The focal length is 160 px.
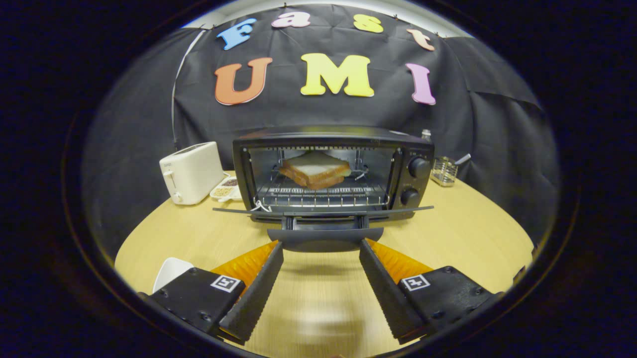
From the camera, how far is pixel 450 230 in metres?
0.271

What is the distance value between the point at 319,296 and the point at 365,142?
25.3cm

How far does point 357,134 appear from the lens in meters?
0.231

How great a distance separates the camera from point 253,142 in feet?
0.703

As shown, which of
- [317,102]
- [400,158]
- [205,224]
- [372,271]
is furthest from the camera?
[317,102]

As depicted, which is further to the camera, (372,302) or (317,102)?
(317,102)

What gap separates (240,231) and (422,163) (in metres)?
0.354

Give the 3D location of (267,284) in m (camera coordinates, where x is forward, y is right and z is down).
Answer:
(0.093, -0.040, 0.082)

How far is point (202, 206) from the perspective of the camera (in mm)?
347

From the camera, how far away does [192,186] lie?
0.334m

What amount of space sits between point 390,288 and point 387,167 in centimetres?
23.1

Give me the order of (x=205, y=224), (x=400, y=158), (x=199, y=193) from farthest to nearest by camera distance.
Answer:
(x=199, y=193) → (x=205, y=224) → (x=400, y=158)

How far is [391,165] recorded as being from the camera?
245 millimetres

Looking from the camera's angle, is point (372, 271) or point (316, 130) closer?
point (372, 271)

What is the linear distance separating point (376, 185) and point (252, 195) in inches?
9.57

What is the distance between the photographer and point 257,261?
0.104m

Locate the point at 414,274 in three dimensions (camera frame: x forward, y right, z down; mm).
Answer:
(77, 59, 66)

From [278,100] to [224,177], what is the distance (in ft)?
1.470

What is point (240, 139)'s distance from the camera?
21.1 cm

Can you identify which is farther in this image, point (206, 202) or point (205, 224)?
point (206, 202)

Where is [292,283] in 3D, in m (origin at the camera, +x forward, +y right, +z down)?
(0.185, -0.042, 0.156)

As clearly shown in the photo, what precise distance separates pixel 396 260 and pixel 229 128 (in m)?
0.824

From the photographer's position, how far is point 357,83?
0.610 metres
